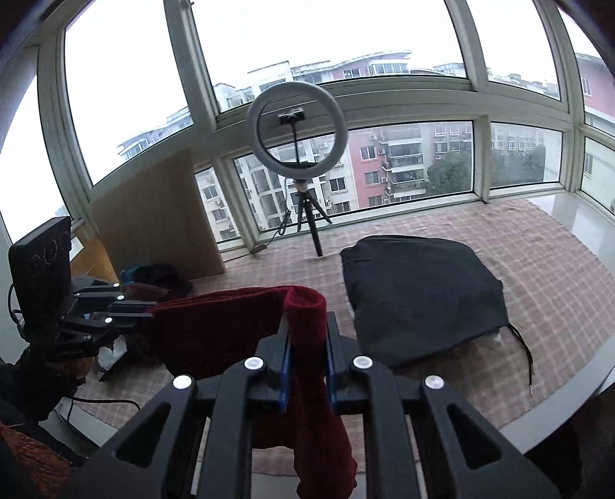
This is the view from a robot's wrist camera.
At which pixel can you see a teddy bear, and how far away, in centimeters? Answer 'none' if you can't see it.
none

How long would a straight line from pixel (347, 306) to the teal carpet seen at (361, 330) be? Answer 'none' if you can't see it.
none

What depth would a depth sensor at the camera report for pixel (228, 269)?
Approximately 74.1 cm.

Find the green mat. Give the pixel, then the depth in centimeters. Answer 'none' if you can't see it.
none

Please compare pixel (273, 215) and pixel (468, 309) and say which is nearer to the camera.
Pixel (468, 309).

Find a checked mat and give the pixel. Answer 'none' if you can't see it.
(423, 227)

